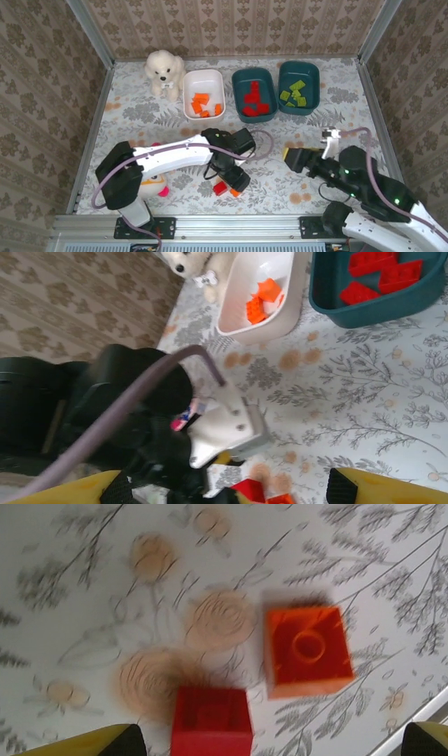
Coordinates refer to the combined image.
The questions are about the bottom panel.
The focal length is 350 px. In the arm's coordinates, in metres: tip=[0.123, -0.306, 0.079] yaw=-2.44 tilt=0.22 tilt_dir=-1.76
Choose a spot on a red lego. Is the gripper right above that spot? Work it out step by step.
Red lego: at (208, 746)
Where the gripper would land: (247, 644)
Error right in the image: about -0.019 m
Error up in the image: about -0.029 m
Image right, in the arm's axes = (cos(yaw), sin(yaw)) = (cos(-2.44), sin(-2.44)) = (-0.764, -0.645)
Image up, in the arm's axes = (-sin(yaw), cos(yaw)) = (0.645, -0.764)
Move = error right * image right + error up * image up = -0.019 * (-0.764, -0.645) + (-0.029) * (0.645, -0.764) = (-0.004, 0.034) m
Target = tip + move = (0.123, -0.306) + (-0.004, 0.034) = (0.119, -0.272) m
Length of the move = sqrt((-0.004)^2 + 0.034^2) = 0.034 m
Lined up (within 0.02 m)? 0.034 >= 0.02, so no
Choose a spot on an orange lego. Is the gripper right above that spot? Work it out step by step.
Orange lego: at (307, 650)
Where the gripper would land: (247, 644)
Error right in the image: about 0.022 m
Error up in the image: about 0.003 m
Image right, in the arm's axes = (cos(yaw), sin(yaw)) = (cos(-2.44), sin(-2.44)) = (-0.764, -0.645)
Image up, in the arm's axes = (-sin(yaw), cos(yaw)) = (0.645, -0.764)
Move = error right * image right + error up * image up = 0.022 * (-0.764, -0.645) + 0.003 * (0.645, -0.764) = (-0.015, -0.016) m
Target = tip + move = (0.123, -0.306) + (-0.015, -0.016) = (0.108, -0.322) m
Length of the move = sqrt((-0.015)^2 + (-0.016)^2) = 0.022 m
Lined up (within 0.02 m)? 0.022 >= 0.02, so no
